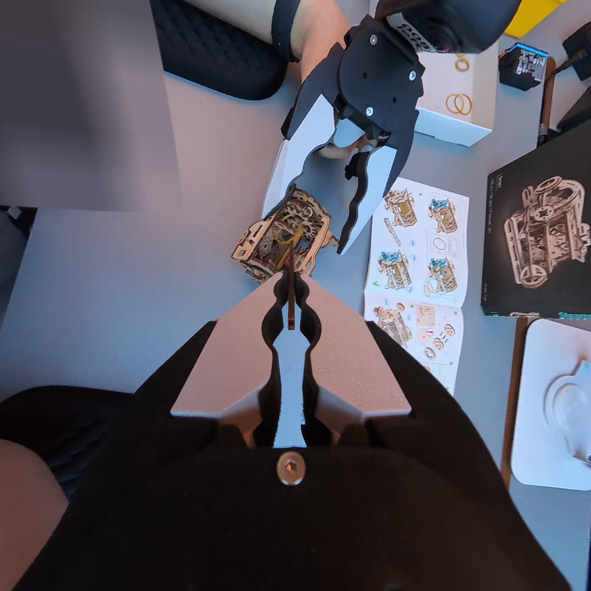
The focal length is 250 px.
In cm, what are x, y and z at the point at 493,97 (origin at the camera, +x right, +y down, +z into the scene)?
(25.5, -25.5, 31.8)

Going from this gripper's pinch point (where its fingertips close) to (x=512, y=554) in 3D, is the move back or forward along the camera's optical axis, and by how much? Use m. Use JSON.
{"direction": "back", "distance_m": 0.112}

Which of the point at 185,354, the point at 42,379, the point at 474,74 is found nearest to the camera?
the point at 185,354

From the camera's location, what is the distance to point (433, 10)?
0.409 feet

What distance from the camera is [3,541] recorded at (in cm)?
17.4

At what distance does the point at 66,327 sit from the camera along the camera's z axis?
0.233 m

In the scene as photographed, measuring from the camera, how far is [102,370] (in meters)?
0.238

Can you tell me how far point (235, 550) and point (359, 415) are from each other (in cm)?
3.7

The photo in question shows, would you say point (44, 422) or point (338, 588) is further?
point (44, 422)

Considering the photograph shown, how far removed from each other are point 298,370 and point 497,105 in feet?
1.551

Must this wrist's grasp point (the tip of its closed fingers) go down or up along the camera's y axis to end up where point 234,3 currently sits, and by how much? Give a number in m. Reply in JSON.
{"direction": "up", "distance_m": 0.260}

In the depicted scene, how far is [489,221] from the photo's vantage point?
0.341 m

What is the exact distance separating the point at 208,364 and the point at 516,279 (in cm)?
36.7

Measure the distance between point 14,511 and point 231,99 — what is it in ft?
1.365

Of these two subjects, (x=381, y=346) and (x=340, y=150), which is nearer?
(x=381, y=346)

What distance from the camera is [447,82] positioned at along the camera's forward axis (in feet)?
1.123

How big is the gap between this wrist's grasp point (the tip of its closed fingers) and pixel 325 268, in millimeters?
146

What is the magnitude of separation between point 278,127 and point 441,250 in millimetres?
254

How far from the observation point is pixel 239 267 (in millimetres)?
271

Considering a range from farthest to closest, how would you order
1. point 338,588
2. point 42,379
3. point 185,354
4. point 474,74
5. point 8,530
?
1. point 474,74
2. point 42,379
3. point 8,530
4. point 185,354
5. point 338,588

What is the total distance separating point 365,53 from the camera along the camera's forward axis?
0.181 metres

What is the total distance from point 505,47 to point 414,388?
57.4cm

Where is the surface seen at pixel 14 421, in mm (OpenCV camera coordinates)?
(-233, 105, 206)

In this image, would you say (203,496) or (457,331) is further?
(457,331)

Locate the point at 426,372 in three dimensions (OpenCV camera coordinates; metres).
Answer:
(0.040, 0.023, 0.075)

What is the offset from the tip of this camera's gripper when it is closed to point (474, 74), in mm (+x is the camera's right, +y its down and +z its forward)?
(255, -300, 198)

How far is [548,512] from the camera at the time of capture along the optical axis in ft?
1.134
